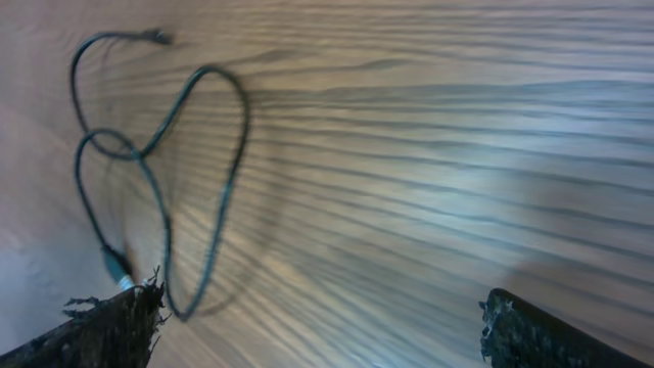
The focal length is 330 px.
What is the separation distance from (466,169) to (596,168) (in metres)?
0.044

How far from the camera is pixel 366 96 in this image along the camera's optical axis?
0.560ft

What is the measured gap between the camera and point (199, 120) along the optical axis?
0.244 meters

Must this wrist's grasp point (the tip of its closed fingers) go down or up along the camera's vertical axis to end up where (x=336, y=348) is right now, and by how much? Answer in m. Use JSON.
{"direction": "down", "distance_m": 0.052}

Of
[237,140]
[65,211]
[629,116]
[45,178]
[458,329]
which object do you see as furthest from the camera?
[45,178]

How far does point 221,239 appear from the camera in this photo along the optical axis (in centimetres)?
22.6

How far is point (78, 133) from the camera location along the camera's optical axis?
35.8 centimetres

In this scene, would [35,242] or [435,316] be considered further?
[35,242]

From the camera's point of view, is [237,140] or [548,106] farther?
[237,140]

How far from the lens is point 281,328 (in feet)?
0.639

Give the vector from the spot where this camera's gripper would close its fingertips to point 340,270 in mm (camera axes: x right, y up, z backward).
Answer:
(9, -11, -80)

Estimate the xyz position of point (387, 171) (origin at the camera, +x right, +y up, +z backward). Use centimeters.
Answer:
(3.1, 0.5, -16.3)

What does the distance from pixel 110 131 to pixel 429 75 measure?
0.996ft

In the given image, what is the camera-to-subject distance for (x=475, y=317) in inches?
5.46

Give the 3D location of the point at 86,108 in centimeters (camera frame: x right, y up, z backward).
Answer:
(-25.3, 7.8, -34.9)

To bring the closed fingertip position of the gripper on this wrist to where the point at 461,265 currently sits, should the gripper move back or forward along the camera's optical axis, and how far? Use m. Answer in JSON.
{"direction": "forward", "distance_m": 0.048}

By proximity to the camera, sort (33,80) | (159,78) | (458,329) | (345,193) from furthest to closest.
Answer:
(33,80) > (159,78) > (345,193) > (458,329)

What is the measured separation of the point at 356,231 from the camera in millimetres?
171

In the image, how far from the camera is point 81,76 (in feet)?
1.179

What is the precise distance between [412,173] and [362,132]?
0.034 meters

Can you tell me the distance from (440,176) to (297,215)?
3.26 inches

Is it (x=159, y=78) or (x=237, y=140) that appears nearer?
(x=237, y=140)

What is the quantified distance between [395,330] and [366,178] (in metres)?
0.075

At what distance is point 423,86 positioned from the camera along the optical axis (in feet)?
0.508

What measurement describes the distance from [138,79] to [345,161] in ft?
0.747

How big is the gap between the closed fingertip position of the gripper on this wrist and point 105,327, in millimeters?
53

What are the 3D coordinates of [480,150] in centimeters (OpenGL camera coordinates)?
(6.6, 1.3, -14.0)
